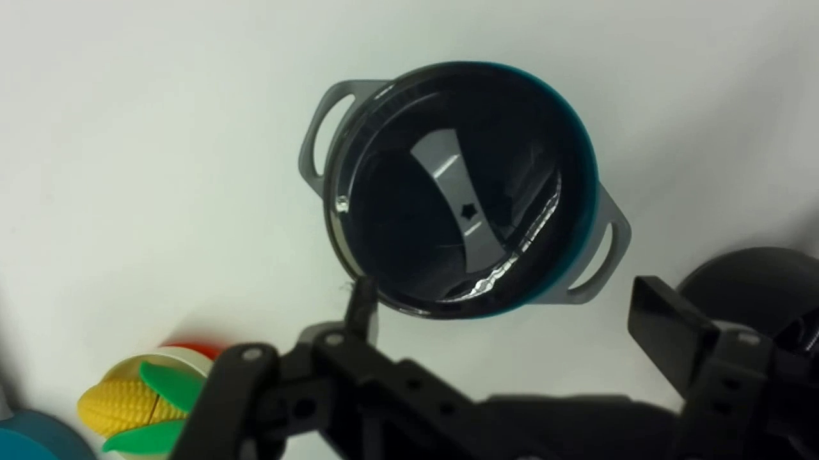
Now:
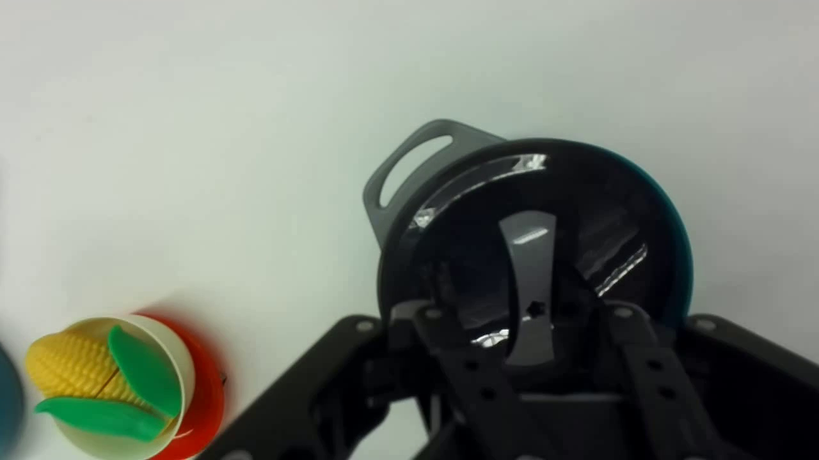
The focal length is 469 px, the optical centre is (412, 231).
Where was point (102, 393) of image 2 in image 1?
[153, 419]
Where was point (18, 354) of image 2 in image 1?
[70, 415]
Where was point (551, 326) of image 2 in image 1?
[489, 222]
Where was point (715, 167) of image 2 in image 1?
[604, 39]
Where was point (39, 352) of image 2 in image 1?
[87, 404]
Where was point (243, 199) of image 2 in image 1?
[209, 217]
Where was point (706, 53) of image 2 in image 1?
out of view
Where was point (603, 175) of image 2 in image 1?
[479, 82]
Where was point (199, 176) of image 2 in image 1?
[164, 211]
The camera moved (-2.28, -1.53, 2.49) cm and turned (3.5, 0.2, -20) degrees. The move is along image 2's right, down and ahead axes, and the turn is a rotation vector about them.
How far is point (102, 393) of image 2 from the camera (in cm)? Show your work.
In image 1: (153, 419)
Lens distortion: small
Without the rotation = (153, 419) rotated by (-3.5, -0.2, 20) degrees = (91, 349)
Disparity in y = 349 − 393 = -44 px
Pixels from centre = 349 − 231 = 118 px
Depth = (focal length × move down − pixels from centre × move ahead) ÷ disparity = (469 × (-1.53) − 118 × 2.49) ÷ (-44) = (-717.57 − 293.82) ÷ (-44) = -1011.39 ÷ (-44) = 23.0 cm
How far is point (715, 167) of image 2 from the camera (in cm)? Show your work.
In image 1: (604, 39)
Lens distortion: small
Without the rotation = (604, 39) rotated by (-3.5, -0.2, 20) degrees = (647, 146)
Disparity in x = 647 − 715 = -68 px
Pixels from centre = 647 − 412 = 235 px
Depth = (focal length × move right − pixels from centre × move ahead) ÷ disparity = (469 × (-2.28) − 235 × 2.49) ÷ (-68) = (-1069.32 − 585.15) ÷ (-68) = -1654.47 ÷ (-68) = 24.3 cm
